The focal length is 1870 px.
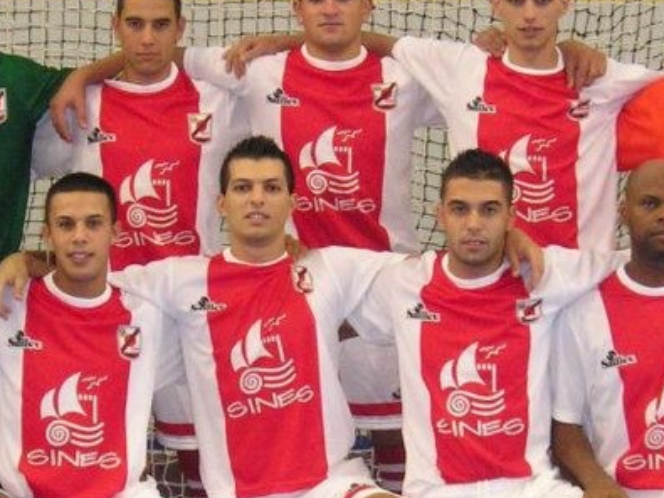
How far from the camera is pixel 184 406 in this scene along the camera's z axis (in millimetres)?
5688

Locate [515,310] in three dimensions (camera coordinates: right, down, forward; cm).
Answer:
(53, 18, 540)

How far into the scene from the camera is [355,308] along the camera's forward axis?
556 centimetres

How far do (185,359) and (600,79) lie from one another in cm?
158

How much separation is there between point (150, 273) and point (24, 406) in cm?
54

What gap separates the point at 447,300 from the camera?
5.40 m

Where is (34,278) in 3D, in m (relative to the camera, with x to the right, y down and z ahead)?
(-0.87, 0.09, 5.45)

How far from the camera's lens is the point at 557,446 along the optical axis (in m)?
5.40

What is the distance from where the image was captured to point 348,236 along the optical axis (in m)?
5.93

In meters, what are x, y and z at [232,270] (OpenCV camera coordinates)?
(-0.29, 0.06, 5.47)

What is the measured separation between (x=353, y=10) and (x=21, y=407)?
162 cm

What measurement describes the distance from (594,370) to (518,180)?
2.62ft

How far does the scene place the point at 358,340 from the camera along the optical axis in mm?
5830

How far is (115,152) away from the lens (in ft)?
19.2

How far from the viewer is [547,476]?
5278mm

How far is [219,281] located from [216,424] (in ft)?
1.37

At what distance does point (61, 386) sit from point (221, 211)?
0.72 m

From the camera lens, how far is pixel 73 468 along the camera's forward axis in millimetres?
5299
